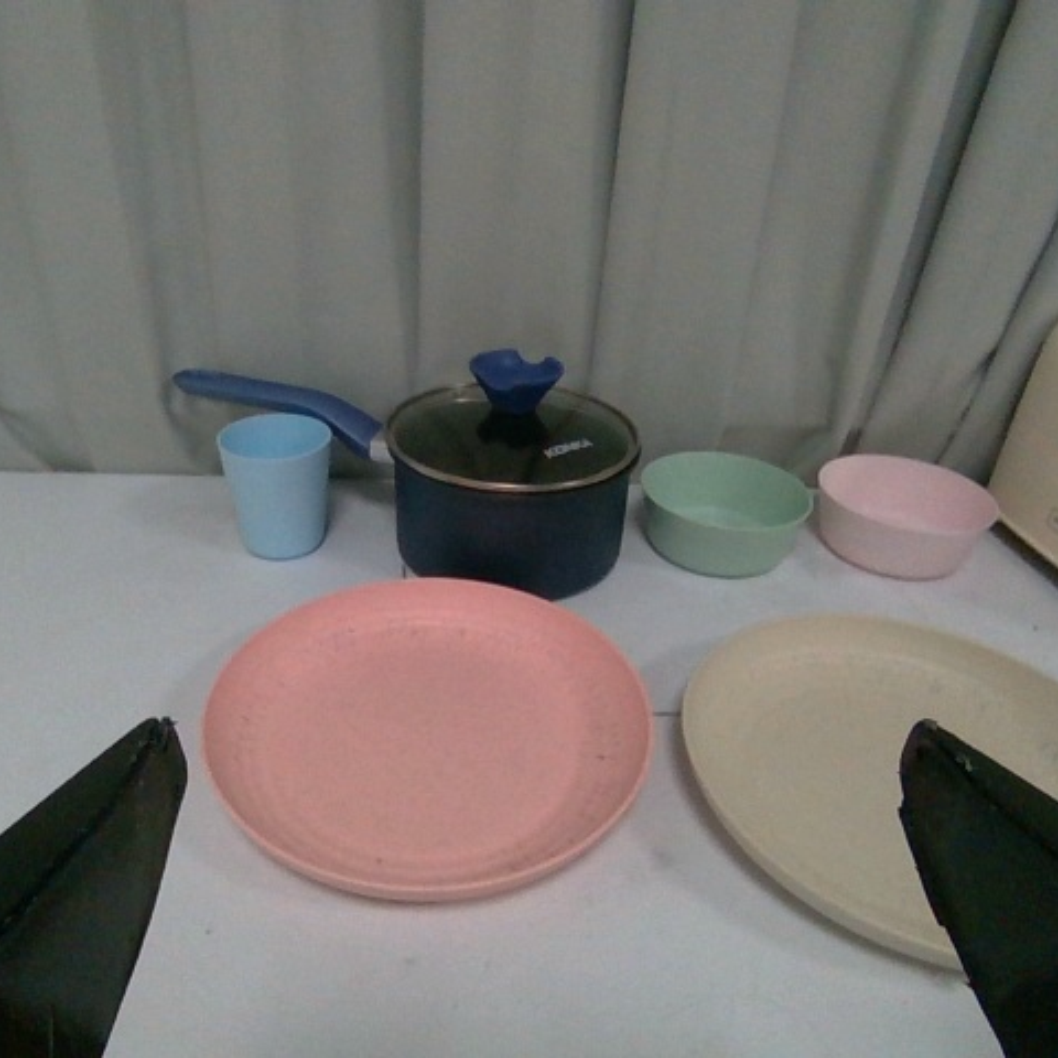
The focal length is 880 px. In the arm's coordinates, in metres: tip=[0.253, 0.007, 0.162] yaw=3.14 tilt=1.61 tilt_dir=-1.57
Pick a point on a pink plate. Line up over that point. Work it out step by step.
Pink plate: pixel (426, 735)
Where the gripper would land: below the image
Gap right in the image ≈ -0.008 m
Gap up in the image ≈ 0.288 m
Image right, in the arm's axes = (cos(yaw), sin(yaw)) = (cos(3.14), sin(3.14)) = (-1.000, 0.002)
Image up, in the arm's axes = (-sin(yaw), cos(yaw)) = (-0.002, -1.000)
Move = gap right × image right + gap up × image up = -0.008 × (-1.000, 0.002) + 0.288 × (-0.002, -1.000) = (0.007, -0.288) m
New position = tip + move = (0.253, 0.007) + (0.007, -0.288) = (0.260, -0.281) m
Length of the move = √(0.007² + (-0.288)²) = 0.288 m
Lined up before the move (within 0.02 m)? 0.288 ≥ 0.02, so no
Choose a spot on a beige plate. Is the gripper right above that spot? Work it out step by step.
Beige plate: pixel (818, 761)
Where the gripper would land: below the image
Gap right in the image ≈ 0.191 m
Gap up in the image ≈ 0.260 m
Image right, in the arm's axes = (cos(yaw), sin(yaw)) = (cos(3.14), sin(3.14)) = (-1.000, 0.002)
Image up, in the arm's axes = (-sin(yaw), cos(yaw)) = (-0.002, -1.000)
Move = gap right × image right + gap up × image up = 0.191 × (-1.000, 0.002) + 0.260 × (-0.002, -1.000) = (-0.192, -0.260) m
New position = tip + move = (0.253, 0.007) + (-0.192, -0.260) = (0.061, -0.253) m
Length of the move = √((-0.192)² + (-0.260)²) = 0.323 m
Lined up (within 0.02 m)? 0.323 ≥ 0.02, so no
